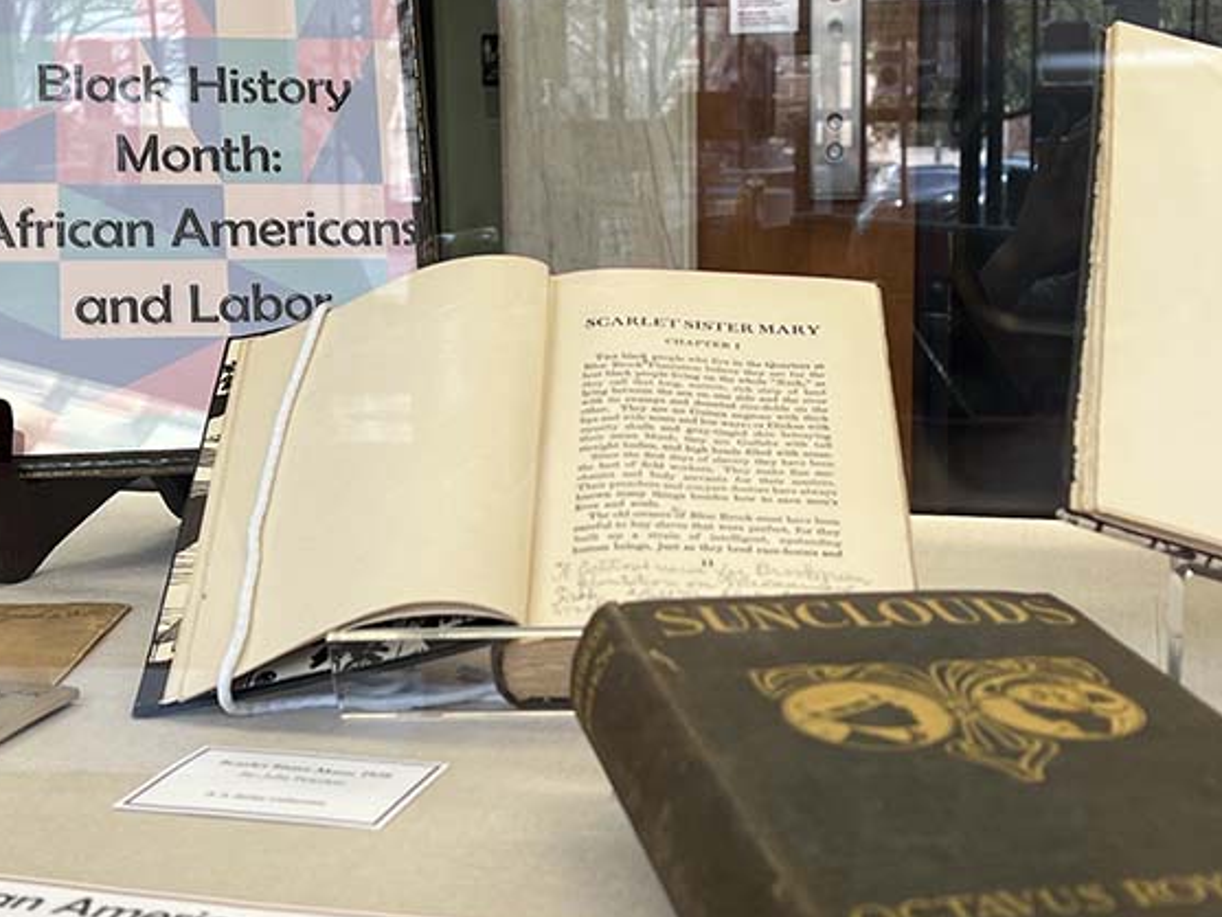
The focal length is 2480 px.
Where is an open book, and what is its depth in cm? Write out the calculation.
Location: (525, 468)
Endpoints: (183, 534), (887, 389)
Size in pixels = √((887 - 183)² + (534 - 389)²) = 719 px
True size ≈ 23.2 cm
Depth = focal length × true size / size in pixels = 2480 × 23.2 / 719 = 80.0 cm
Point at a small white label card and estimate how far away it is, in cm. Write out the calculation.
Location: (286, 786)
Endpoints: (115, 808), (439, 773)
Size in pixels = √((439 - 115)² + (808 - 773)²) = 326 px
True size ≈ 9.4 cm
Depth = focal length × true size / size in pixels = 2480 × 9.4 / 326 = 71.5 cm
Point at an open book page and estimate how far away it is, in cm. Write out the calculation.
Location: (378, 468)
Endpoints: (176, 700), (540, 266)
Size in pixels = √((540 - 176)² + (700 - 266)²) = 566 px
True size ≈ 18.2 cm
Depth = focal length × true size / size in pixels = 2480 × 18.2 / 566 = 79.7 cm
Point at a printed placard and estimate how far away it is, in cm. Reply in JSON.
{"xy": [178, 172], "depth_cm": 98.8}
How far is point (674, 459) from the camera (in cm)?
79.7
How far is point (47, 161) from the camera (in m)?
0.976
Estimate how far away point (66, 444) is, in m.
0.954
